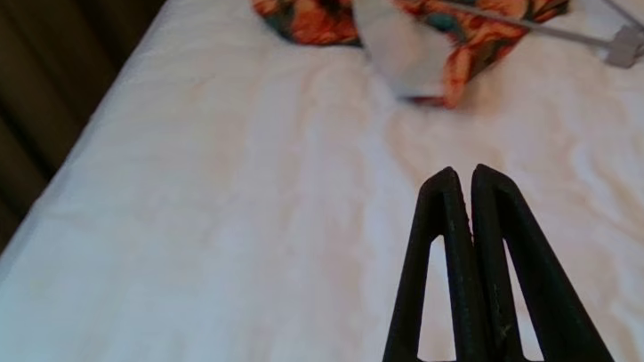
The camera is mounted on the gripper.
Guess how far the surface at (x=359, y=52) is from the lens. -> 27.3 in
What distance is the surface at (x=124, y=253) from the camera at? -> 19.4 in
Seen from the camera, which is farther off, the surface at (x=197, y=172) or the surface at (x=335, y=245)? -> the surface at (x=197, y=172)
